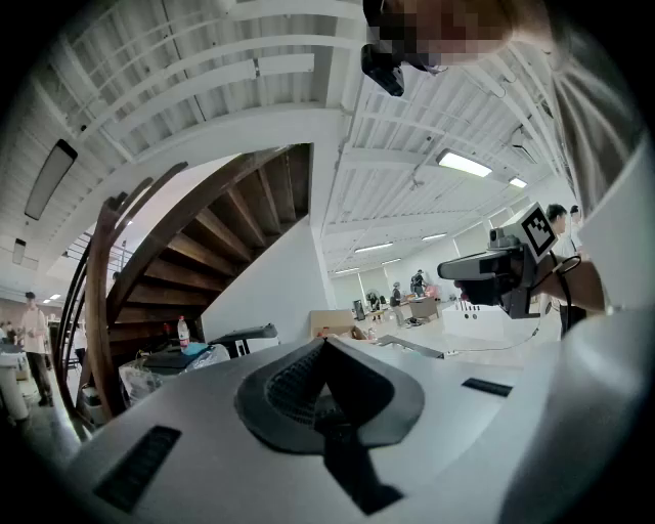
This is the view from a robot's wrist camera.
How far does the camera sit from the surface at (x=301, y=147)?
1.15 metres.
Any idea how far the surface at (x=301, y=147) is from the surface at (x=194, y=246)?
1.23 metres.
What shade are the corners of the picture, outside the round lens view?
Black
please estimate depth for the wooden staircase at (x=195, y=246)
1.08 metres.
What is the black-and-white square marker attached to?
A handheld device on the right
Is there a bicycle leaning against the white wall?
No
Checking: how far is the surface at (x=270, y=268) from my camera right now?
2.00 metres.
